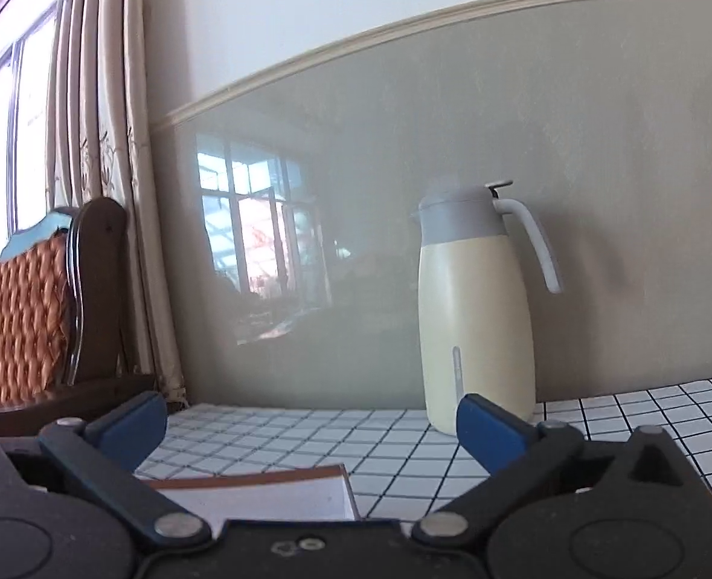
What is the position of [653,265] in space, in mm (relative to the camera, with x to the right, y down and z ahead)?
(399, -32, 506)

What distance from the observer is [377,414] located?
61.3 cm

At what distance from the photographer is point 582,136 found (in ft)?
1.750

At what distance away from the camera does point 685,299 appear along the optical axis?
0.488 metres

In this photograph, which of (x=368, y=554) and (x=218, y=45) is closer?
(x=368, y=554)

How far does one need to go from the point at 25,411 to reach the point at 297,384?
1.424ft

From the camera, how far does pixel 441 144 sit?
613mm

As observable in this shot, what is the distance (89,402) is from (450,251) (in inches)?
22.73

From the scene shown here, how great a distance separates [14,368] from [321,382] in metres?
0.626

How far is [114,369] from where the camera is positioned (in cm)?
72.4

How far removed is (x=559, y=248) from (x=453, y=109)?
0.804 feet

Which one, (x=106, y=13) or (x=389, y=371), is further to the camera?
(x=106, y=13)

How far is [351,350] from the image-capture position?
2.244 ft

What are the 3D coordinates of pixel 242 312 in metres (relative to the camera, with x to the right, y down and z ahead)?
(-0.196, 0.039, 0.764)

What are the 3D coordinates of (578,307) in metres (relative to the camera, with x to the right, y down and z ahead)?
(0.298, 0.024, 0.551)

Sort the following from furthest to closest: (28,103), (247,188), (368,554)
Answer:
1. (28,103)
2. (247,188)
3. (368,554)

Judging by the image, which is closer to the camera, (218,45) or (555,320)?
(555,320)

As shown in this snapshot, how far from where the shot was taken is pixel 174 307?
2.713 ft

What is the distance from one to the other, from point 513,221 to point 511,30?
0.962ft

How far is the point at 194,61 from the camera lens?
806 mm

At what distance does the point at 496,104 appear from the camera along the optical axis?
0.576m

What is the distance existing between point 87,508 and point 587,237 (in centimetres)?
60.9

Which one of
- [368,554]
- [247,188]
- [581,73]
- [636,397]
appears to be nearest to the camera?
[368,554]
